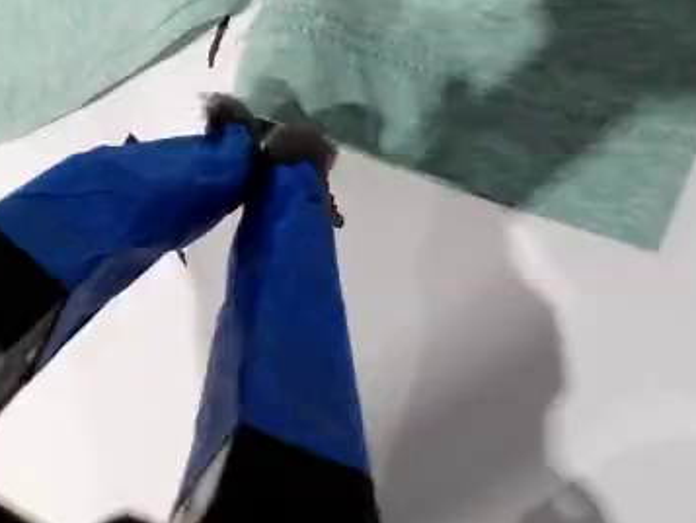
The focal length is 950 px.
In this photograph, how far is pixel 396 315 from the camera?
20.4 cm

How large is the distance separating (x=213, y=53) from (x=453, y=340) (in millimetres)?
81

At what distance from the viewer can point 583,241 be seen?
0.619 feet

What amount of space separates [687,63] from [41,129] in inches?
5.74

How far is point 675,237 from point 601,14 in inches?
1.69

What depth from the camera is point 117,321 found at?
23.1 cm

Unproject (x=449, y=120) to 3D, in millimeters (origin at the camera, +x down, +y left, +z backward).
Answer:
(-28, -20, -191)

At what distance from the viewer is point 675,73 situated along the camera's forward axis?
0.583 ft

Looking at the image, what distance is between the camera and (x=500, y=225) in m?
0.19

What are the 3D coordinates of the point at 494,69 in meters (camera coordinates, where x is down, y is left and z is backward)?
(-0.037, -0.028, -0.187)

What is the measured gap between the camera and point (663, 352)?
18.8 cm

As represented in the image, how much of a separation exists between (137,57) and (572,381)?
11.7 centimetres

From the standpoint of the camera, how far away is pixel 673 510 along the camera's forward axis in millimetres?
193

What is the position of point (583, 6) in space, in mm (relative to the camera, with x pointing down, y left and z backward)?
(-47, -43, -179)

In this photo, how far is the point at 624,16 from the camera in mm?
178

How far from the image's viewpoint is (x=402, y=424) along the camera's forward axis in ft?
0.68

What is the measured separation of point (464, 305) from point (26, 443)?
12.5cm

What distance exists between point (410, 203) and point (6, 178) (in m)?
0.11
